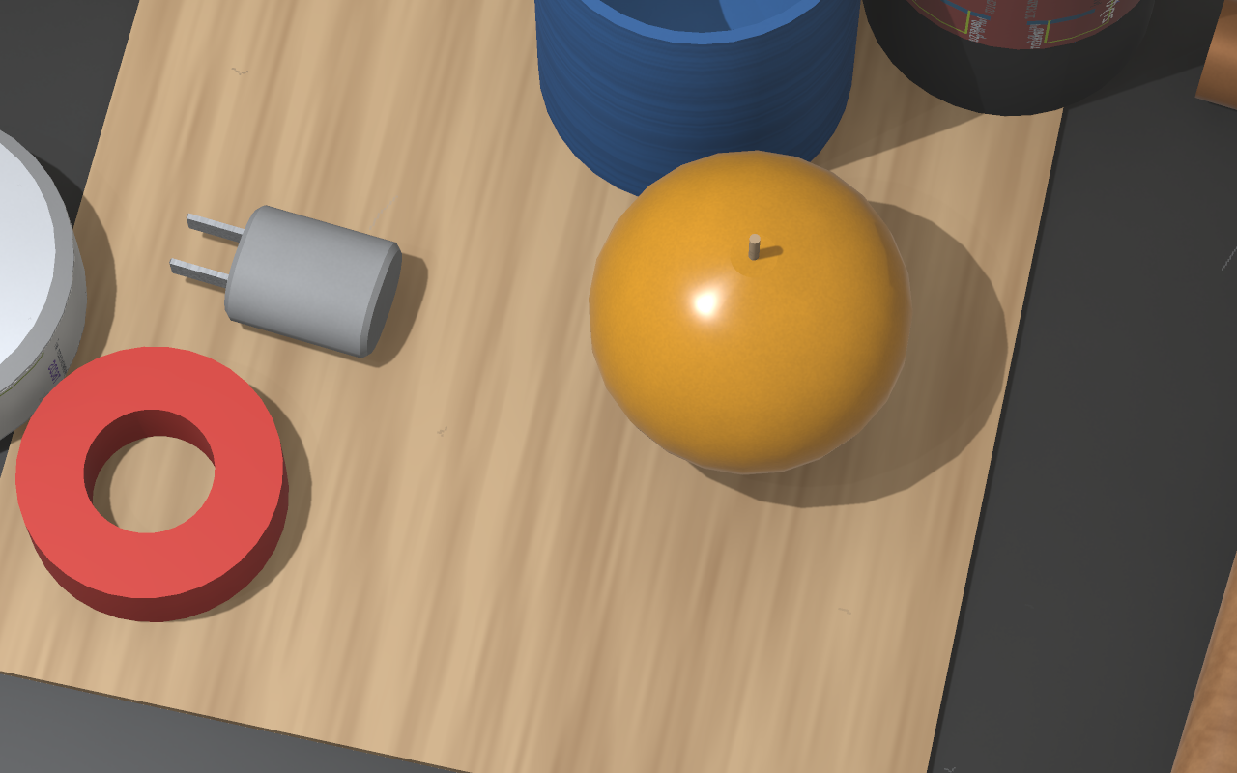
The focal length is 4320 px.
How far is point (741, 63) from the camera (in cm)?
101.7
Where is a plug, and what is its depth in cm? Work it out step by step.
Position in the image: (304, 278)
Edge pixels: (266, 330), (300, 215)
Apparent size = sqrt((300 - 266)^2 + (330 - 215)^2) = 120 px
Physical size: about 3.0 cm
Depth = focal length * physical size / apparent size = 4320 * 3.0 / 120 = 108.0 cm
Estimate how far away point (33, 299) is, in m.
1.049
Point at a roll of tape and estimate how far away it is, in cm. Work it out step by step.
Position in the image: (125, 415)
Edge pixels: (109, 354), (196, 614)
Apparent size = sqrt((196 - 109)^2 + (614 - 354)^2) = 274 px
Physical size: about 6.8 cm
Depth = focal length * physical size / apparent size = 4320 * 6.8 / 274 = 107.2 cm
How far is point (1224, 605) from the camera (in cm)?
104.1
